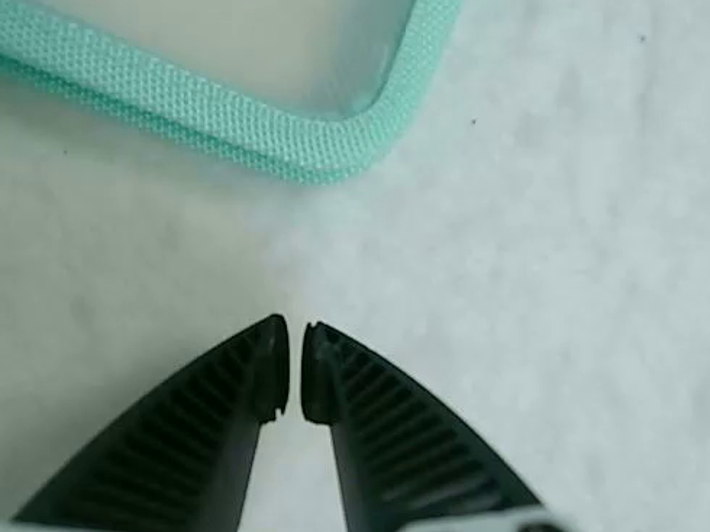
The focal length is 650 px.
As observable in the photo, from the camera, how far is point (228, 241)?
0.17 m

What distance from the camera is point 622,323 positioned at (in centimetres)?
19.6

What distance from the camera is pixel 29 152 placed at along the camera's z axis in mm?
158

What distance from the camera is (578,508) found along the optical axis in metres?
0.19

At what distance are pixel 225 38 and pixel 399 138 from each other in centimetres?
5.2

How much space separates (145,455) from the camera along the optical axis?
99 millimetres

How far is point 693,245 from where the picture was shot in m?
0.20

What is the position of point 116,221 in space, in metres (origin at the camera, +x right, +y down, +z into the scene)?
(-0.059, -0.011, 0.161)

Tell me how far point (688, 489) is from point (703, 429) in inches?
0.72

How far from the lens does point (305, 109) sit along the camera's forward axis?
0.17m

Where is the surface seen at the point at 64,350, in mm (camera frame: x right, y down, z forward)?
(-70, 20, 157)

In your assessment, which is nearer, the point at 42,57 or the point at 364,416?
the point at 364,416

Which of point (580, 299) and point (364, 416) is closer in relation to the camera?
point (364, 416)

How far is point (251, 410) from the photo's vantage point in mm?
120

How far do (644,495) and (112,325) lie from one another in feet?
0.52

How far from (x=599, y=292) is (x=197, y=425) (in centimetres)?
13.3

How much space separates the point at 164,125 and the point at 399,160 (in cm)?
6.3

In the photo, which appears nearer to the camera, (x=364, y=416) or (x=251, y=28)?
(x=364, y=416)

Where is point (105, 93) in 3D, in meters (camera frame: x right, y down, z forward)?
(-0.059, -0.041, 0.153)

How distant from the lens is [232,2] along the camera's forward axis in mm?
165

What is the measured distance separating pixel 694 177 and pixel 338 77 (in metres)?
0.12
